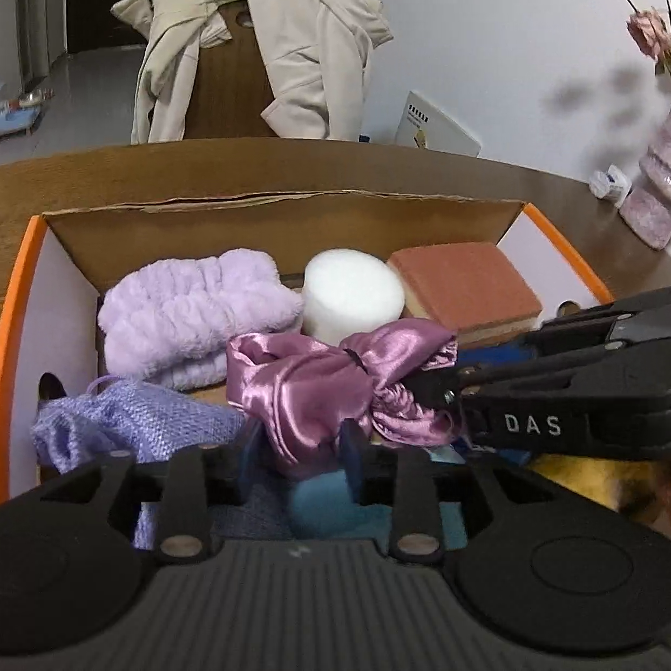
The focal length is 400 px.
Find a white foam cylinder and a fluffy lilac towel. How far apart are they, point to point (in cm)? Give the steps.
White foam cylinder: pixel (351, 292), depth ≈ 22.3 cm
Fluffy lilac towel: pixel (190, 314), depth ≈ 18.5 cm
Difference across the image ≈ 8.1 cm
Depth difference = 22.3 - 18.5 = 3.8 cm
Distance = √(difference across the image² + depth difference²) = √(8.1² + 3.8²) = 8.9 cm
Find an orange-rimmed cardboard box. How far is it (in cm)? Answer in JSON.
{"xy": [6, 314], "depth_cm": 12.8}
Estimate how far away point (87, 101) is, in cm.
216.4
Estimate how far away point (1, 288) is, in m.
0.222
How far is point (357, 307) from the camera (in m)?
0.218
